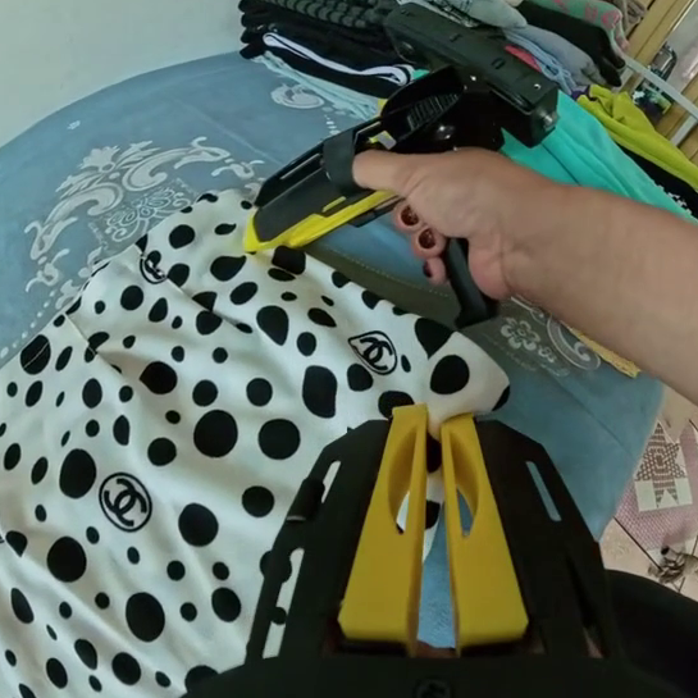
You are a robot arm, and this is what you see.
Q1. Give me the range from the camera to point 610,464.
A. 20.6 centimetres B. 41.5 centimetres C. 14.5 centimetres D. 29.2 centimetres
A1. D

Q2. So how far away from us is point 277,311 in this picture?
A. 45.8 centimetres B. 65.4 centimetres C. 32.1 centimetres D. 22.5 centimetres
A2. C

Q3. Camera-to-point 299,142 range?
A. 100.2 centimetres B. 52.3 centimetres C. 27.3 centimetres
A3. B

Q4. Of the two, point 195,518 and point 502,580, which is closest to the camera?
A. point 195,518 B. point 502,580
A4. B

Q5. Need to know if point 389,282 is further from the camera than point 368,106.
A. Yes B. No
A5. B

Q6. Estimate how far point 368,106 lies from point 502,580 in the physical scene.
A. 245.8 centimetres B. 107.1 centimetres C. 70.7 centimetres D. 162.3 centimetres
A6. C

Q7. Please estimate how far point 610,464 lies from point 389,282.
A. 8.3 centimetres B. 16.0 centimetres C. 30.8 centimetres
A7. C

